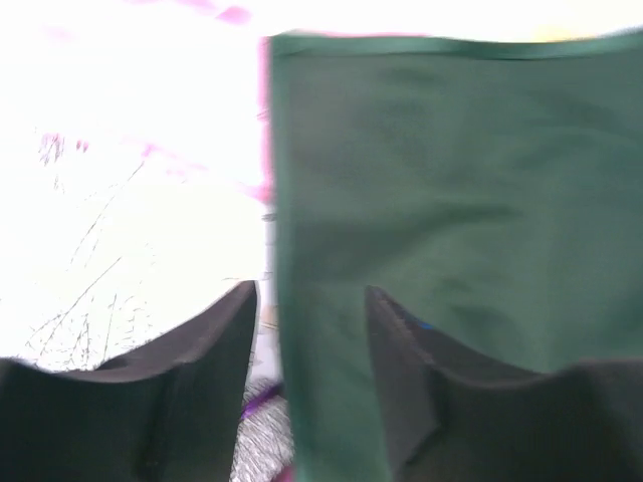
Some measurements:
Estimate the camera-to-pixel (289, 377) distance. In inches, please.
I'd say 7.8 inches.
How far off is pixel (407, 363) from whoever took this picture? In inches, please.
Approximately 3.2 inches.
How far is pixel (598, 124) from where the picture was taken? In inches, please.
Close to 8.1 inches.
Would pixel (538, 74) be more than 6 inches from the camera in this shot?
Yes
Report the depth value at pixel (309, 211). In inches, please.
7.6 inches.
